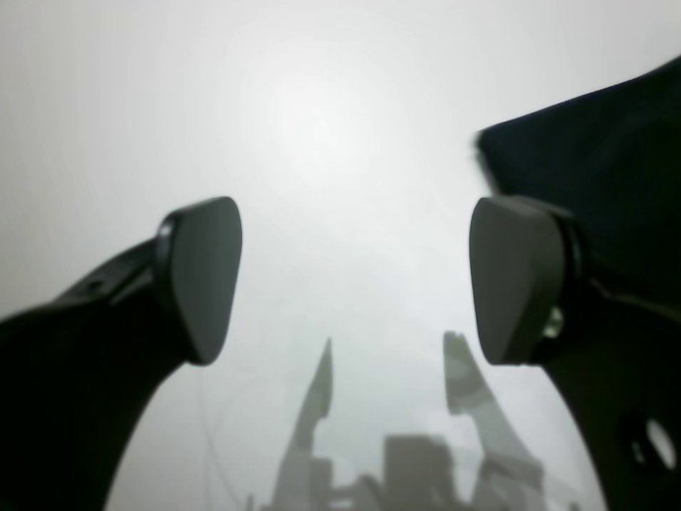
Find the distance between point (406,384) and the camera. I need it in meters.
0.240 meters

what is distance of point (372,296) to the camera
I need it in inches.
10.2 inches

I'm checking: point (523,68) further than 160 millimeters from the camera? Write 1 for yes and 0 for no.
1

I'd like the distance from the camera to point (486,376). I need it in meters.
0.226 meters

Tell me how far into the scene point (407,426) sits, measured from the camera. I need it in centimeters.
23.4 centimeters

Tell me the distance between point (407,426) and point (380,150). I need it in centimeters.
18.6 centimeters

